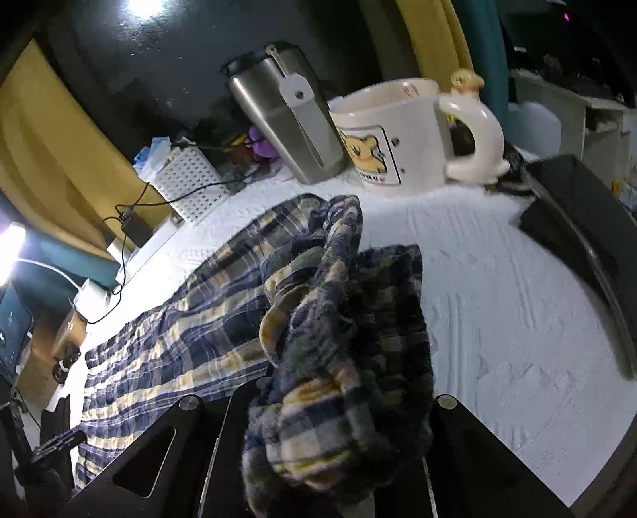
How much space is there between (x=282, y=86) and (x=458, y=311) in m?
0.22

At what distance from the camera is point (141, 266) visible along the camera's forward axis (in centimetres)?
42.3

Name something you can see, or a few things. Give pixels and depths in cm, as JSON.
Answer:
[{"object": "cartoon mug", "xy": [382, 147], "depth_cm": 15.9}, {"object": "steel tumbler", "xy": [287, 119], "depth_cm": 20.6}, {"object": "pants", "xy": [179, 326], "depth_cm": 18.3}]

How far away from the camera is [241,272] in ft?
0.62

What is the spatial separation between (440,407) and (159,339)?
0.754ft

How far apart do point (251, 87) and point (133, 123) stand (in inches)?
13.55

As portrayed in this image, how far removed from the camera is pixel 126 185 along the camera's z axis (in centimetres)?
35.8

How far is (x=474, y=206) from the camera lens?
0.487 feet

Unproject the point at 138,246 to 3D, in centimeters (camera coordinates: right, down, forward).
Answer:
(-37.7, -5.6, 41.7)

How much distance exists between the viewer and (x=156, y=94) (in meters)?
0.31

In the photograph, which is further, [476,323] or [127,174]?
[127,174]

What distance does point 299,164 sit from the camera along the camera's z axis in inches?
10.06

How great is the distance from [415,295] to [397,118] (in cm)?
12.0

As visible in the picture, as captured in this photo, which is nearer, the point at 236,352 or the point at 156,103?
the point at 236,352

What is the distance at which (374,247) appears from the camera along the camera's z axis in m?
0.17

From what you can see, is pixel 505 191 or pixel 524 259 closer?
pixel 524 259

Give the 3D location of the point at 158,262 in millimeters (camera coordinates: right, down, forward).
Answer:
(-286, -19, 379)

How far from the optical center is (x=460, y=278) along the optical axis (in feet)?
0.41
